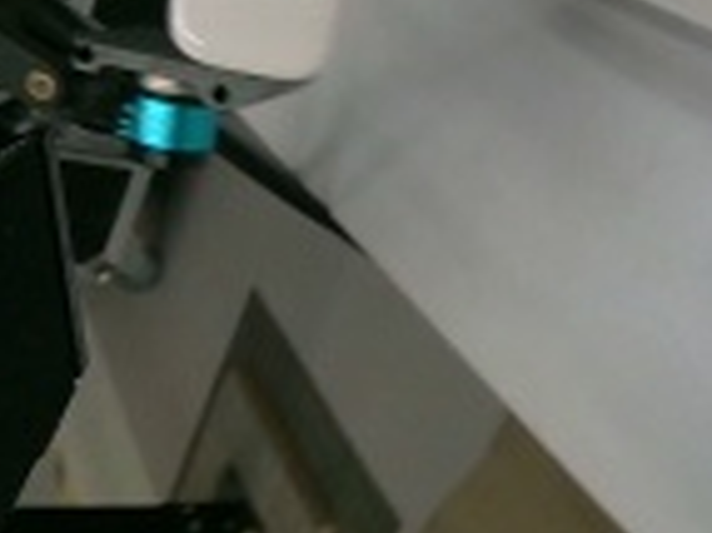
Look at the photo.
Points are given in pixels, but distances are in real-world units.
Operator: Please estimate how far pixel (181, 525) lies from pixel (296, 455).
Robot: around 296 mm
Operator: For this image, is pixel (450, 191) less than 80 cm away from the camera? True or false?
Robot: true
